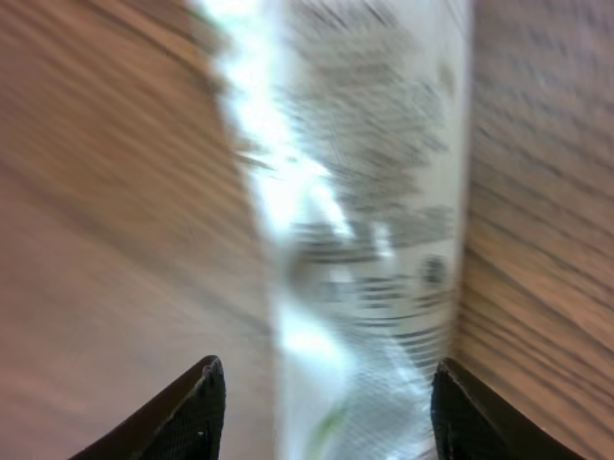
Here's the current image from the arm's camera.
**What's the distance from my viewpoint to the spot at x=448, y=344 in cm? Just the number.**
13.9

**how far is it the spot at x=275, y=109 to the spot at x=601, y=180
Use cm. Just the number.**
9.9

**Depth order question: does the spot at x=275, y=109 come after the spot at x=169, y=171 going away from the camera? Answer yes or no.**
no

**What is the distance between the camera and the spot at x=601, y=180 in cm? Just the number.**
11.6

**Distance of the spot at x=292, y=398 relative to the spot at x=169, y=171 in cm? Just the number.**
9.6

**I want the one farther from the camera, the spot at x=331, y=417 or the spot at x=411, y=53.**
spot at x=331, y=417

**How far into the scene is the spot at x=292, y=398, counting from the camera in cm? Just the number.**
15.9

